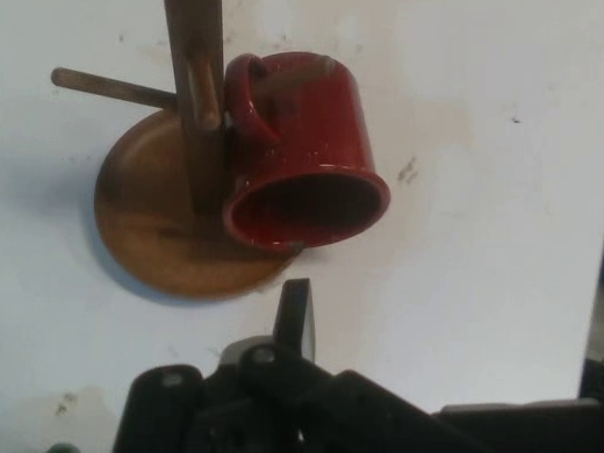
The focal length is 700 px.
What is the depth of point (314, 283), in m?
0.482
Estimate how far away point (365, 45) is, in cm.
57.9
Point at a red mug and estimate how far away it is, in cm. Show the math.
Position in the image: (310, 191)
Edges: (307, 52), (307, 246)
Size in pixels = 246 - 52 = 194 px
Real size ≈ 12.7 cm
Depth = focal length × real size / size in pixels = 700 × 12.7 / 194 = 45.8 cm
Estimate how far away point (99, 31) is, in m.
0.547
